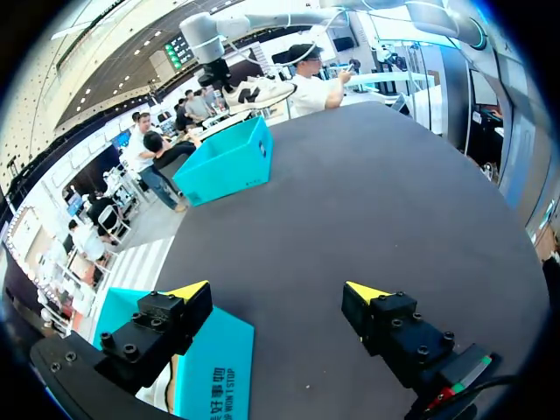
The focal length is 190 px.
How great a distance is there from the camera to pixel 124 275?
1.934 meters

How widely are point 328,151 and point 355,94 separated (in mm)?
4033

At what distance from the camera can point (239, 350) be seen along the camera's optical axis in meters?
0.204

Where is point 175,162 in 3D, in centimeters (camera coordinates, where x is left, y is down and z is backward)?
(95.6, -48.5, -148.5)

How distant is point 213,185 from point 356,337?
55.2cm

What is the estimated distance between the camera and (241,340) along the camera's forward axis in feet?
0.713

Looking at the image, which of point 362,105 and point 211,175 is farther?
point 362,105

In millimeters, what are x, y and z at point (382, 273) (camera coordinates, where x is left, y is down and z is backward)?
(-166, 93, -249)

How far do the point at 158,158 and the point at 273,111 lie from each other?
78.28 inches

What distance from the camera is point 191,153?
1.536 meters

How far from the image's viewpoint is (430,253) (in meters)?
0.229

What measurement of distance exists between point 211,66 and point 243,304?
26.91 inches

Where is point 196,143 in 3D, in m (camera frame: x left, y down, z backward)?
(0.830, -0.725, -1.651)

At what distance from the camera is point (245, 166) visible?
52.4 centimetres

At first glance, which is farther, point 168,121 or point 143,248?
point 168,121

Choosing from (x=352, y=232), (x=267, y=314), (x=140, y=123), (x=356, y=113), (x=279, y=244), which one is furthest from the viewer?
(x=140, y=123)

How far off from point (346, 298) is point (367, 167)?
433 millimetres

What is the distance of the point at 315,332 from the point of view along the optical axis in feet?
0.741

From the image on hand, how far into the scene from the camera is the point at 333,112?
0.867 m

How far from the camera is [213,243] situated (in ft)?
1.474

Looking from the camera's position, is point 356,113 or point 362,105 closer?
point 356,113

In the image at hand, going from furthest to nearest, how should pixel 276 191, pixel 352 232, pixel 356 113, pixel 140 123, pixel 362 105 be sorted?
pixel 140 123 → pixel 362 105 → pixel 356 113 → pixel 276 191 → pixel 352 232

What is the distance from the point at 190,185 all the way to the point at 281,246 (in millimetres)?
394
